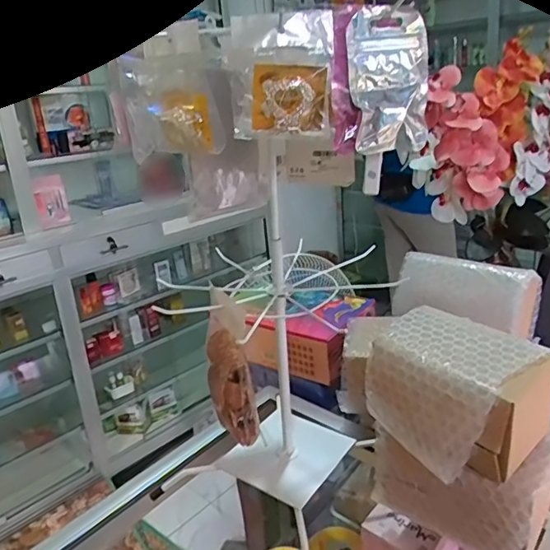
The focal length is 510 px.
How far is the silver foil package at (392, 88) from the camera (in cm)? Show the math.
Edges: (386, 4), (392, 150)
Physical size ≈ 10.0 cm
Size in pixels = √((392 − 386)² + (150 − 4)²) = 146 px
Distance = focal length × physical size ÷ size in pixels = 510 × 10.0 ÷ 146 = 34.9 cm
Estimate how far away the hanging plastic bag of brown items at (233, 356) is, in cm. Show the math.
Edges: (219, 288), (239, 443)
Physical size ≈ 13.7 cm
Size in pixels = √((239 − 219)² + (443 − 288)²) = 156 px
Distance = focal length × physical size ÷ size in pixels = 510 × 13.7 ÷ 156 = 44.8 cm
